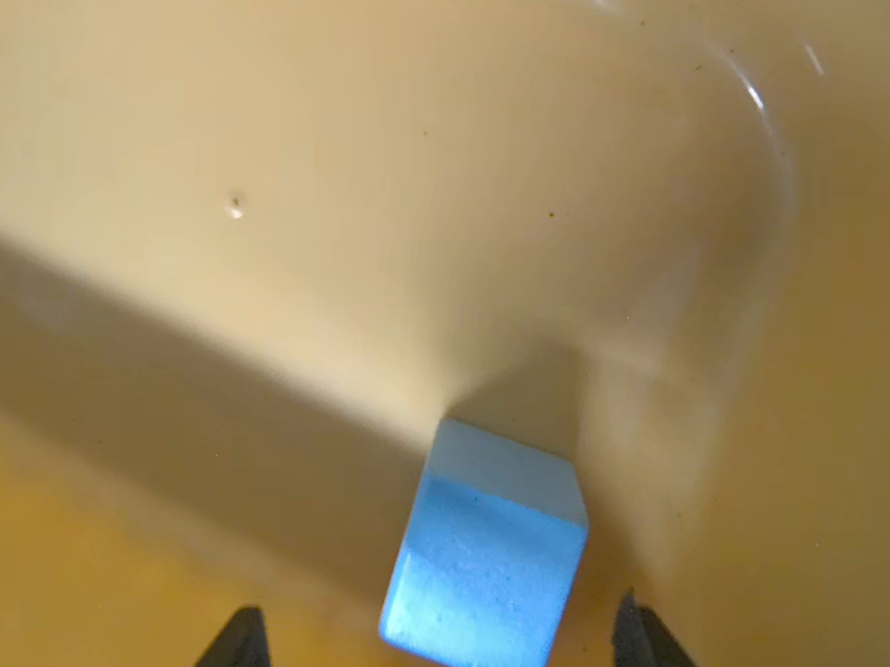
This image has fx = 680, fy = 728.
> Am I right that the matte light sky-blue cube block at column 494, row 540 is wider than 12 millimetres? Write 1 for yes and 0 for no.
1
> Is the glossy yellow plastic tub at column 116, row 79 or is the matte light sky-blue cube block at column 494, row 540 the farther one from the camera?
the glossy yellow plastic tub
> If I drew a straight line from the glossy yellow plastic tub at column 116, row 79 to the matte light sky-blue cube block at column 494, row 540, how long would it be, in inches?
4.7 inches
